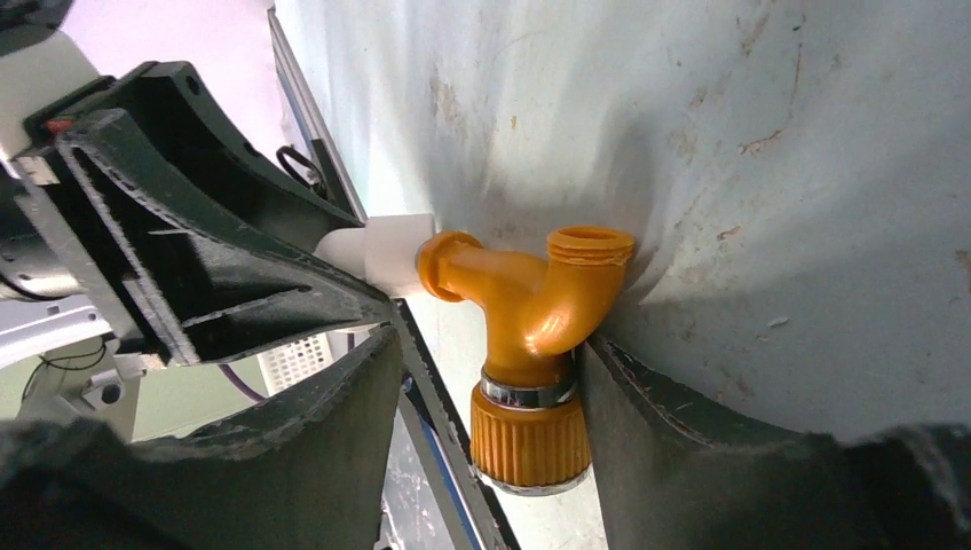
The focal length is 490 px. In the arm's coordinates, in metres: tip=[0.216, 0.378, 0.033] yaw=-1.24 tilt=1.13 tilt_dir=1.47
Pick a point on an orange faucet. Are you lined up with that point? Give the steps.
Orange faucet: pixel (544, 300)
Where the gripper would land if lowered straight down: (490, 334)
Gap right in the image: about 0.018 m
Gap up in the image: about 0.019 m
Image right, in the arm's axes = (cos(yaw), sin(yaw)) = (cos(-1.24), sin(-1.24)) = (0.325, -0.946)
Image up, in the arm's axes = (-sin(yaw), cos(yaw)) = (0.946, 0.325)
Move = gap right * image right + gap up * image up = 0.018 * (0.325, -0.946) + 0.019 * (0.946, 0.325) = (0.024, -0.011) m
New position = tip + move = (0.216, 0.378) + (0.024, -0.011) = (0.240, 0.367) m
Distance to move = sqrt(0.024^2 + (-0.011)^2) = 0.026 m
Lined up (within 0.02 m)? 0.026 >= 0.02, so no
